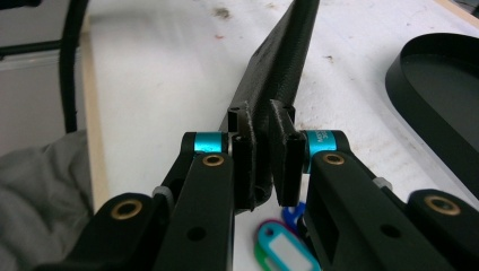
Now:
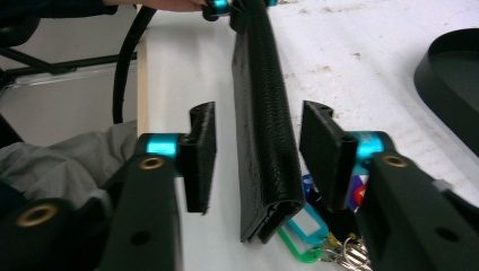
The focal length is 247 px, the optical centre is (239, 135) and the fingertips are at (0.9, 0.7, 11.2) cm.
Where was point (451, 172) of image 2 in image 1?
[427, 185]
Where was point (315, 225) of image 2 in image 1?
[306, 262]
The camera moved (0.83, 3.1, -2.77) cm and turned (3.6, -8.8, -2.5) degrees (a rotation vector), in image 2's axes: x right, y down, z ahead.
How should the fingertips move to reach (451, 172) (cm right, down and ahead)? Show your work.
Same point in image 1: (427, 185)
Lens distortion: small
Without the rotation = (427, 185) rotated by (-3.6, 8.8, 2.5) degrees = (496, 221)
Disparity in y = 221 − 172 = 49 px
Pixels from centre = 221 − 135 = 86 px
Depth = (focal length × move down − pixels from centre × move ahead) / disparity = (247 × 3.1 − 86 × (-2.77)) / 49 = (765.7 − (-238.22)) / 49 = 1003.92 / 49 = 20.5 cm
Right of the camera ≈ 17.9 cm
Down from the camera ≈ 3.1 cm
From the fingertips = (right, down, depth) − fingertips = (17.9, 3.1, 20.5) − (0.9, 0.7, 11.2) = (17.0, 2.4, 9.3) cm
Would the fingertips close on that exact spot? no
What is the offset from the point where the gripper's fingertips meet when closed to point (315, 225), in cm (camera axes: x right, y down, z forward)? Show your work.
Same point in image 1: (306, 262)
Lens distortion: small
Without the rotation = (306, 262) rotated by (-3.6, 8.8, 2.5) degrees = (346, 294)
Disparity in y = 294 − 225 = 69 px
Pixels from centre = 294 − 135 = 159 px
Depth = (focal length × move down − pixels from centre × move ahead) / disparity = (247 × 3.1 − 159 × (-2.77)) / 69 = (765.7 − (-440.43)) / 69 = 1206.13 / 69 = 17.5 cm
Right of the camera = (x − centre x) × depth / focal length = (315 − 239) × 17.5 / 247 = 5.4 cm
Down from the camera = (y − centre y) × depth / focal length = (225 − 135) × 17.5 / 247 = 6.4 cm
From the fingertips = (right, down, depth) − fingertips = (5.4, 6.4, 17.5) − (0.9, 0.7, 11.2) = (4.5, 5.7, 6.3) cm
Would the fingertips close on that exact spot? no
